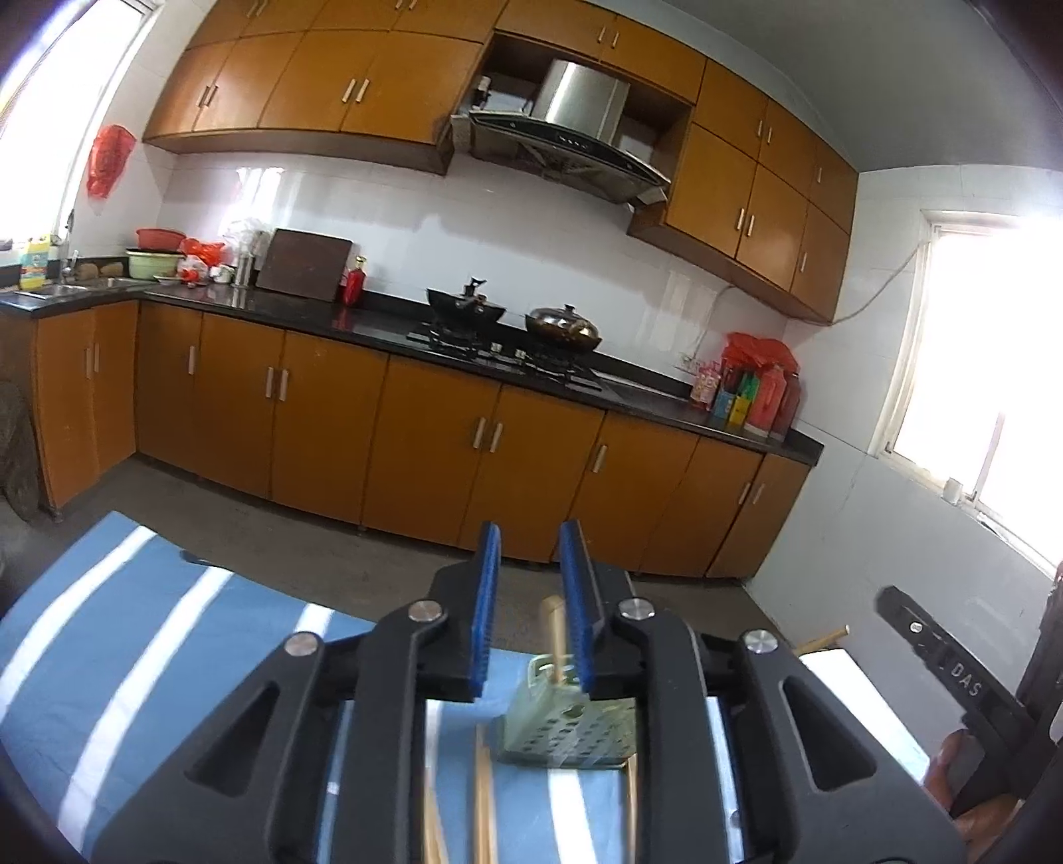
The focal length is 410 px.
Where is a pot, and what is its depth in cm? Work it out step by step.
Pixel: (563, 328)
Endpoints: (525, 318), (598, 334)
Size in pixels = √((598 − 525)² + (334 − 318)²) = 75 px
Actual size ≈ 28.4 cm
Depth = focal length × actual size / size in pixels = 410 × 28.4 / 75 = 155.3 cm
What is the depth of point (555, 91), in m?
1.181
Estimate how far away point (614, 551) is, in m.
1.602
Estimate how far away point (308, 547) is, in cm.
127.3
